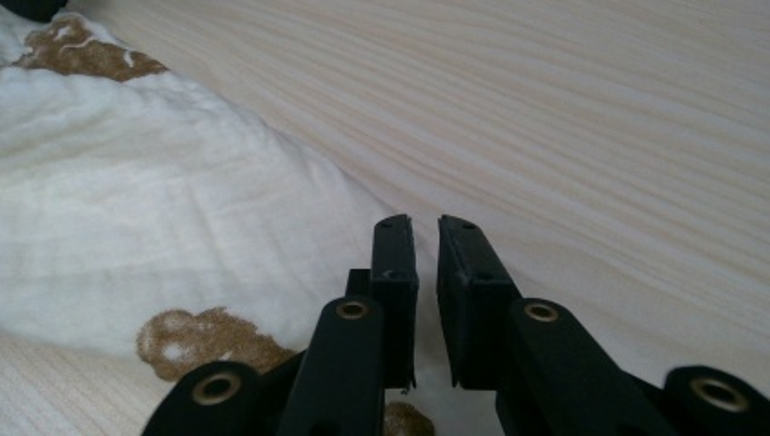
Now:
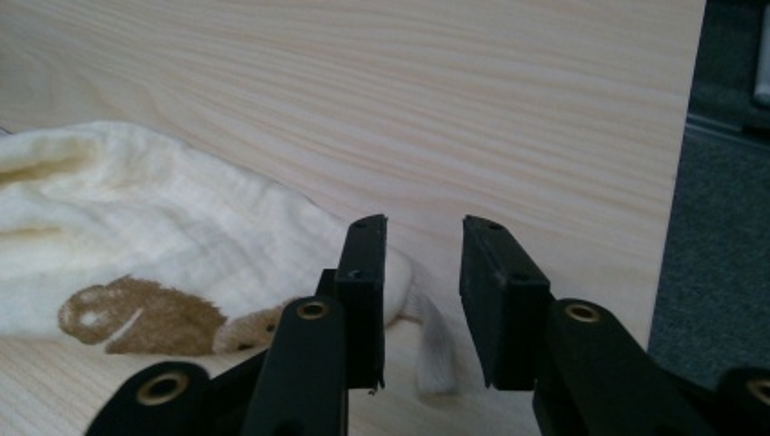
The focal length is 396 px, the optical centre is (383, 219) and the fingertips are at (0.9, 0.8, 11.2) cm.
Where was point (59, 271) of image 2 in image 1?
[127, 274]
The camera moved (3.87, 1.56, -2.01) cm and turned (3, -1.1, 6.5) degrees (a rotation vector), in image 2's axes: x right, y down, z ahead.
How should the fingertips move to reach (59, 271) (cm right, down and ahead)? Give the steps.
Same point in image 1: (127, 274)
Lens distortion: small
Without the rotation = (127, 274) rotated by (-3, 1.1, -6.5) degrees = (144, 323)
Shift in x = 144 - 59 = 85 px
Pixels from centre = 144 - 383 = -239 px
Depth = (focal length · move right - pixels from centre · move ahead) / shift = (396 · 3.87 - (-239) · (-2.01)) / 85 = (1532.52 - 480.39) / 85 = 1052.13 / 85 = 12.4 cm
Right of the camera ≈ -10.3 cm
Down from the camera ≈ 1.7 cm
Offset = (right, down, depth) - fingertips = (-10.3, 1.7, 12.4) - (0.9, 0.8, 11.2) = (-11.2, 0.9, 1.2) cm
Is that point where the fingertips would close? no
